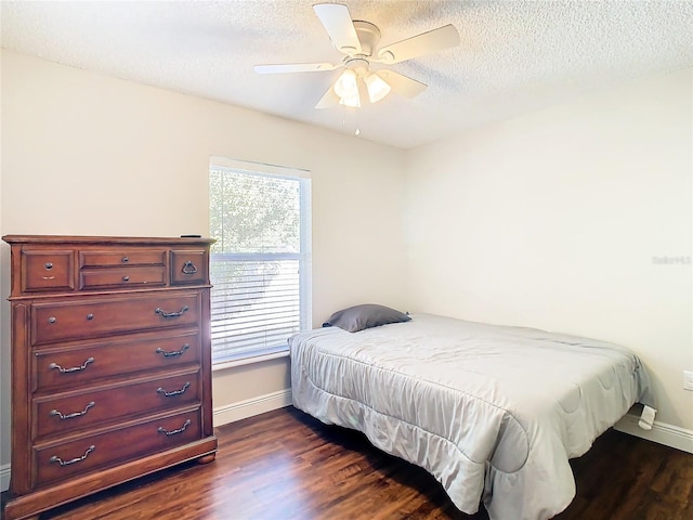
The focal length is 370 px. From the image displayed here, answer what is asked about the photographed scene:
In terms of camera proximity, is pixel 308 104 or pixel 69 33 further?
pixel 308 104

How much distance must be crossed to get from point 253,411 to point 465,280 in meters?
2.22

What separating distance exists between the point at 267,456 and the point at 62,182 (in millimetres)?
2076

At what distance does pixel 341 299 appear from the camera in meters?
3.49

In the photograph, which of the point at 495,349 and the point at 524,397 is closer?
the point at 524,397

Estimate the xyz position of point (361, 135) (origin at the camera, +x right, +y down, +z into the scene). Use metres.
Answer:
(0.14, -1.21, 3.62)

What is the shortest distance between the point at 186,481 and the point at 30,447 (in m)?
0.76

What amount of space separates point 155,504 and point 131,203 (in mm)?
1758

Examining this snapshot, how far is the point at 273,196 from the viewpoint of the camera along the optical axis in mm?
3107

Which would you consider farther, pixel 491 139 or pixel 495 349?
pixel 491 139

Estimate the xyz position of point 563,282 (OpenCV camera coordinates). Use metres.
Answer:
(1.68, 0.17, 2.87)

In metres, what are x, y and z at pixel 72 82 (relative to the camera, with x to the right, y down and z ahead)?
(-1.65, -1.07, 2.22)

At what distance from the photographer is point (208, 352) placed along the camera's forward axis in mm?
2285

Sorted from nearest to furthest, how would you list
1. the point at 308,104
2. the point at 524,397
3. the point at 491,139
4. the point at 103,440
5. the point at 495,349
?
the point at 524,397
the point at 103,440
the point at 495,349
the point at 308,104
the point at 491,139

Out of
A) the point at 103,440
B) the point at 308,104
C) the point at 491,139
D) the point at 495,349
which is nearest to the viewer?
the point at 103,440

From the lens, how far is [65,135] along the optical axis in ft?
7.23

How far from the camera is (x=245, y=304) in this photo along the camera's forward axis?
2953mm

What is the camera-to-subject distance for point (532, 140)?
3039 mm

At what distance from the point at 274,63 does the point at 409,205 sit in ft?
7.39

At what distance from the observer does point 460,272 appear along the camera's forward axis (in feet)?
11.8

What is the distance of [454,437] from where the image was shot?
5.72 ft

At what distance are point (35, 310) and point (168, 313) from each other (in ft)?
1.95

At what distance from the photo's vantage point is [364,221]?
3693 mm
